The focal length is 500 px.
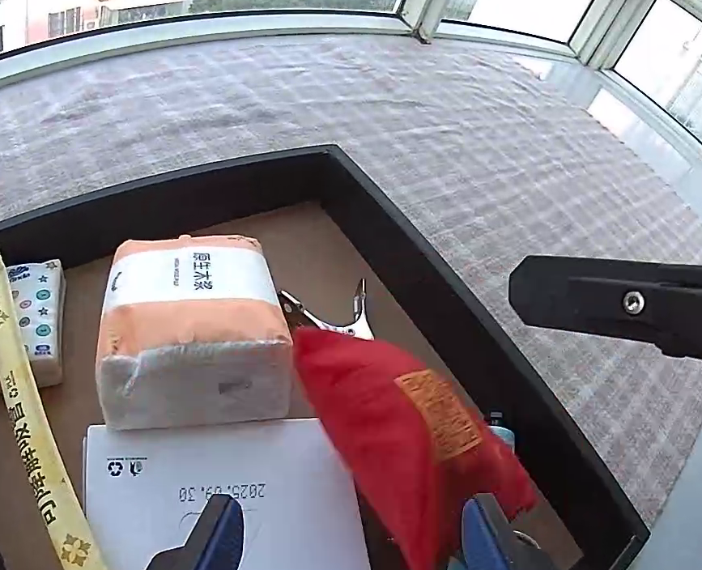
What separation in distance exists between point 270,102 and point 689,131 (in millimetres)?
1190

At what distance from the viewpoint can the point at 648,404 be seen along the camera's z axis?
1.204 feet

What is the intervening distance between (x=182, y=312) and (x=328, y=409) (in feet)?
0.248

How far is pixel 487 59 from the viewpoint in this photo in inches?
33.58

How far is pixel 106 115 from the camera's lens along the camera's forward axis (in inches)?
16.40

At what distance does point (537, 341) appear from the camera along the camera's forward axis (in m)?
0.371

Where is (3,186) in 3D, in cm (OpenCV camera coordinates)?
(-27.6, -9.3, 32.6)

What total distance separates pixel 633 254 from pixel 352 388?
0.493 meters

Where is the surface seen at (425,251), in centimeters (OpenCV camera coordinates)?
(4.8, -2.2, 32.2)

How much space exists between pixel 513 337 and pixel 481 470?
0.657ft

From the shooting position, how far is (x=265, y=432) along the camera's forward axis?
21.5 cm

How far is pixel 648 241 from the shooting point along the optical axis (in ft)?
1.871

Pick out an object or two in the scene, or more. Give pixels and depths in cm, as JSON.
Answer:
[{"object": "black tray", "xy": [426, 275], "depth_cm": 32.2}, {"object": "white box", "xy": [296, 567], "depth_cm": 17.9}]

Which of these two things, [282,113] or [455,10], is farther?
[455,10]

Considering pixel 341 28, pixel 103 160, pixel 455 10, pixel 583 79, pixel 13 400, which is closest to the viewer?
pixel 13 400

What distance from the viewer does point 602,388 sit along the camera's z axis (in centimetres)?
36.1

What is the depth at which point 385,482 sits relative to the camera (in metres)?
0.163

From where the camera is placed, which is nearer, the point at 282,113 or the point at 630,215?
the point at 282,113
